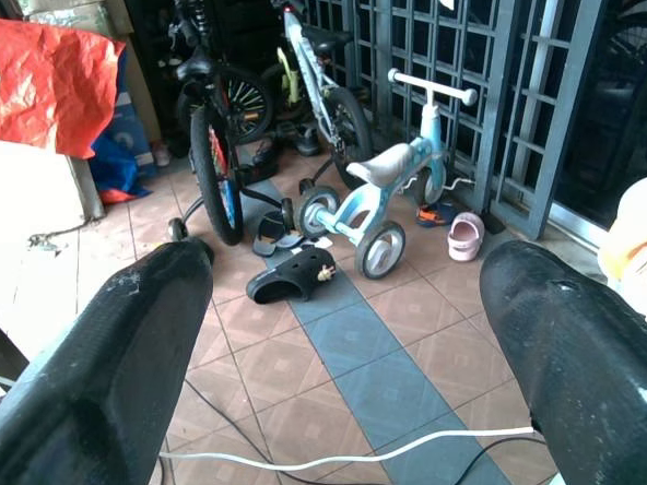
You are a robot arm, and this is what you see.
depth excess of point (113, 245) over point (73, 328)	144 cm
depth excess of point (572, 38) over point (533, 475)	20 cm
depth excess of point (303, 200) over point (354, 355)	28 cm
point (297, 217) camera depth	133 cm
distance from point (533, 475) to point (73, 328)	94 cm
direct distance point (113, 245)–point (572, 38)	145 cm
